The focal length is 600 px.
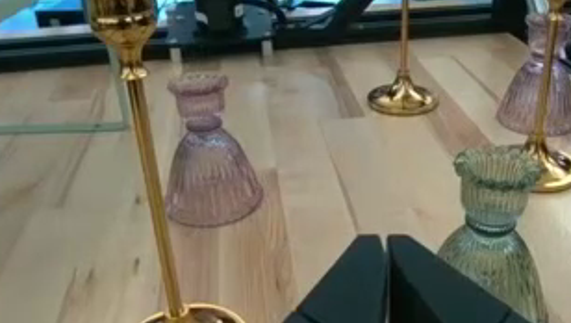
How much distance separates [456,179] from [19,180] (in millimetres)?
341

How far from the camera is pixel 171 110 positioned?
59.9 centimetres

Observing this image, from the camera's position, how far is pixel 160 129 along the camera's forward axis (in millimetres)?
560

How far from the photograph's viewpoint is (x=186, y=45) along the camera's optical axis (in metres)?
0.729

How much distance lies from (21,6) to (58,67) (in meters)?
0.379

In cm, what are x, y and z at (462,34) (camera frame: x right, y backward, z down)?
(23.0, -76.3, -16.5)

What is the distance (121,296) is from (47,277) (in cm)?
5.4

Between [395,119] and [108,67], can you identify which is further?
[108,67]

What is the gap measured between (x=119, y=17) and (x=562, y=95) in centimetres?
40.1

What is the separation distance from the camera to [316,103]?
59.1 centimetres

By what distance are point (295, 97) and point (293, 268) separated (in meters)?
0.276

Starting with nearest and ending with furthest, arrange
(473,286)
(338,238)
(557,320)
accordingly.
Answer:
(473,286)
(557,320)
(338,238)

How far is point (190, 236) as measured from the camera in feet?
1.329

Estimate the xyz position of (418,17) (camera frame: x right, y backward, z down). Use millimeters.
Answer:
(174, -776, -188)

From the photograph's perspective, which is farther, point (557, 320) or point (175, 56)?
point (175, 56)

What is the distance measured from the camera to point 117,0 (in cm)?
21.6

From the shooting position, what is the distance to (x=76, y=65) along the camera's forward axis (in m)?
0.741

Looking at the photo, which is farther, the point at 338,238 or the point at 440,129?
the point at 440,129

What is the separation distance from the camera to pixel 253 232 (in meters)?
0.401

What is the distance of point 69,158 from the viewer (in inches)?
20.51

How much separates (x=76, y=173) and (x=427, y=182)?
0.912 feet

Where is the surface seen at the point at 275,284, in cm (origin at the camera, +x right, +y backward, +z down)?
(-0.5, -35.2, 7.2)

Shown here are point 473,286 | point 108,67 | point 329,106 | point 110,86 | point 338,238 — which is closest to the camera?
point 473,286
